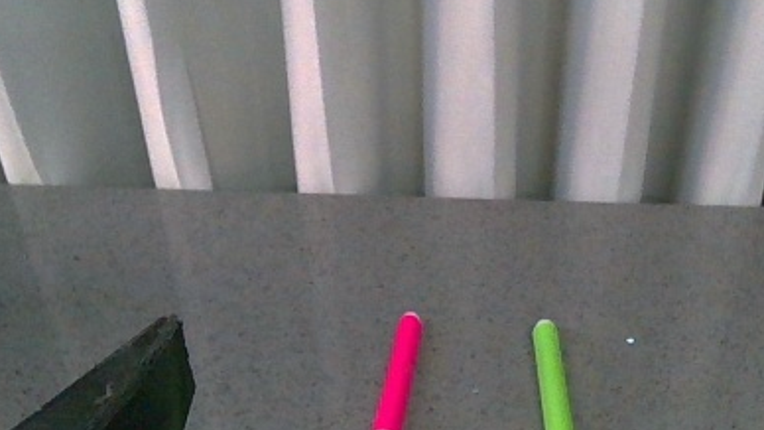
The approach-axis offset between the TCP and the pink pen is 21.7 cm.
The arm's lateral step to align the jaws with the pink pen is 3.4 cm left.
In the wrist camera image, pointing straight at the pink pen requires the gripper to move down.
